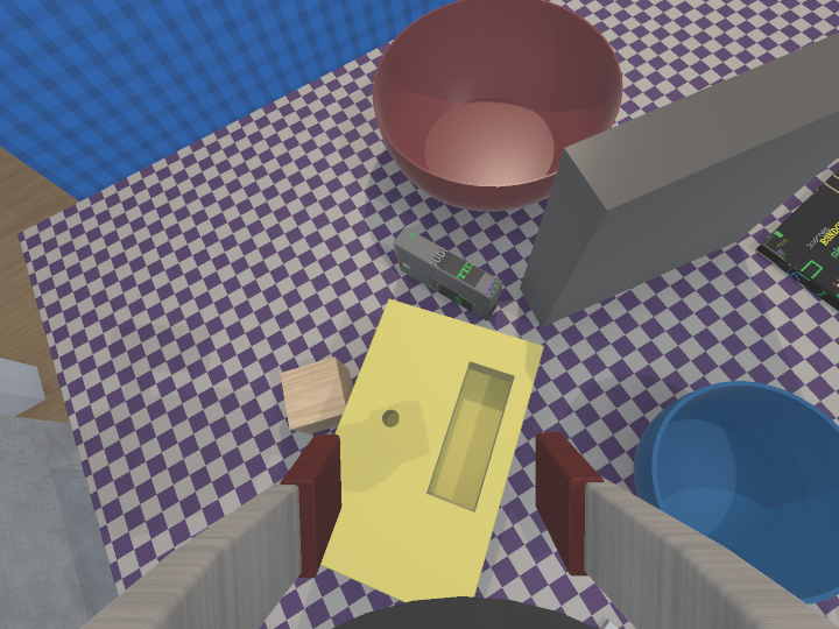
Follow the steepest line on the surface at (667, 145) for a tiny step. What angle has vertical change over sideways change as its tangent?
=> around 0 deg
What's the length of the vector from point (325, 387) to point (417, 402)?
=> around 7.5 cm
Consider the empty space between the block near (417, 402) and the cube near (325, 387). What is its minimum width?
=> around 0.7 cm
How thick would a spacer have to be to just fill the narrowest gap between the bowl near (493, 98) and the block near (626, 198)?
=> around 3.9 cm
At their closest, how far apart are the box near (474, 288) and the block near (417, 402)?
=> around 2.8 cm
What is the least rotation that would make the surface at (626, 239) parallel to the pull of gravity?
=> around 0 deg
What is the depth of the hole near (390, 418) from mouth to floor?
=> around 1.7 cm
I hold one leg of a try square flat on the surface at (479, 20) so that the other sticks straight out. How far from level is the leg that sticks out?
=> around 6 deg
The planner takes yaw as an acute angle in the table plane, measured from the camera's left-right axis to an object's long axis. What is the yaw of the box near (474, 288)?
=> around 34 deg
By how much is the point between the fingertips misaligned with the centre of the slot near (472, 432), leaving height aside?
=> around 2.4 cm
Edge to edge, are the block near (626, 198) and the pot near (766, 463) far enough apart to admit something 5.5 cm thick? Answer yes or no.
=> yes
